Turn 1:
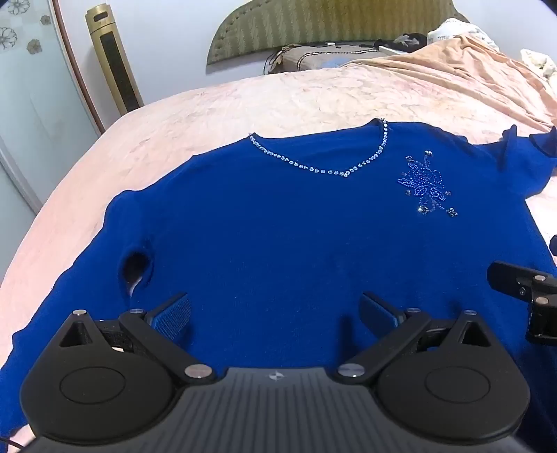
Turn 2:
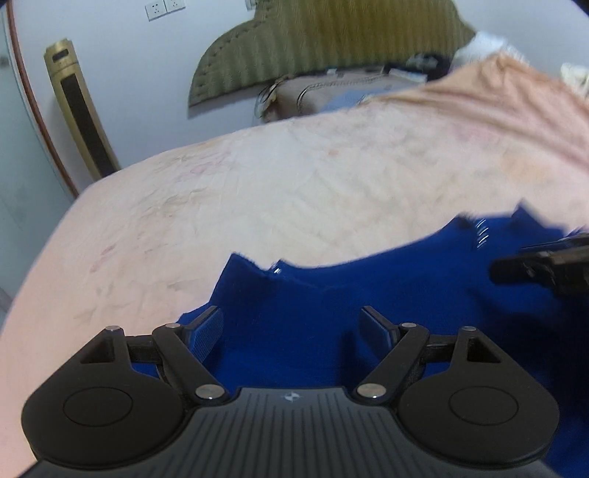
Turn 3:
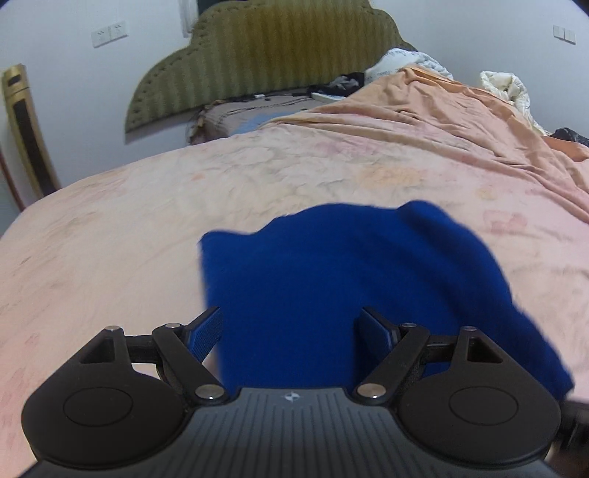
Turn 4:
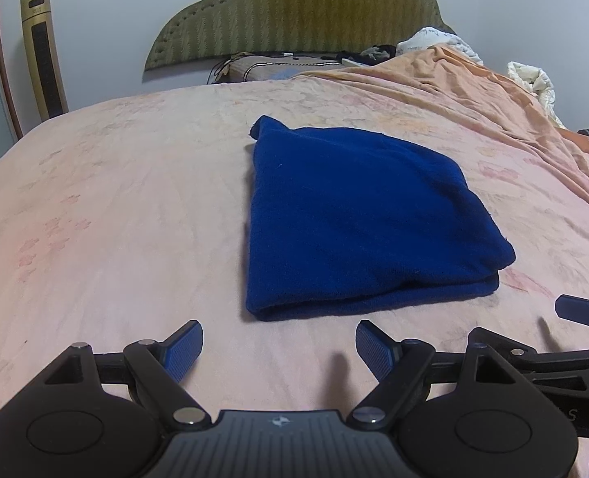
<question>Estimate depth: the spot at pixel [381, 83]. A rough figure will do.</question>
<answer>63 cm</answer>
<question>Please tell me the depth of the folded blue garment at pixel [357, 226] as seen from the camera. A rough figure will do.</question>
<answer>22 cm</answer>
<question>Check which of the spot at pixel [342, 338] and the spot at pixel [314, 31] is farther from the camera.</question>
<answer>The spot at pixel [314, 31]</answer>
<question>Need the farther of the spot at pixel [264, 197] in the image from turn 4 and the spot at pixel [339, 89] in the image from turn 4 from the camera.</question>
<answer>The spot at pixel [339, 89] in the image from turn 4</answer>
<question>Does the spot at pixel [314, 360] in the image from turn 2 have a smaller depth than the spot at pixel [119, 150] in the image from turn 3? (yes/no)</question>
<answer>Yes</answer>
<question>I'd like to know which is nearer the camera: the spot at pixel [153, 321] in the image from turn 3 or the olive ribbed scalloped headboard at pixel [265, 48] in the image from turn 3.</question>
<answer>The spot at pixel [153, 321] in the image from turn 3</answer>
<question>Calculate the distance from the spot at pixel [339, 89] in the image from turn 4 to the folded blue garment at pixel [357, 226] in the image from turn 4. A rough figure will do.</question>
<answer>52 cm</answer>
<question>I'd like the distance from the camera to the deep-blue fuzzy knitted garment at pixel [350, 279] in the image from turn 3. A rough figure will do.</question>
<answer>20 cm</answer>
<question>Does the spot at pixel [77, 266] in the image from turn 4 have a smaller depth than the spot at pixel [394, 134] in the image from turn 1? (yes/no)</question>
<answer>Yes</answer>
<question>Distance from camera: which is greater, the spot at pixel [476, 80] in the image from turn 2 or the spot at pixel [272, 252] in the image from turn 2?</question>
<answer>The spot at pixel [476, 80] in the image from turn 2</answer>
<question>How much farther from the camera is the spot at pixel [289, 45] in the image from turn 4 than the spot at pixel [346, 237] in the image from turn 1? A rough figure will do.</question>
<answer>113 cm</answer>
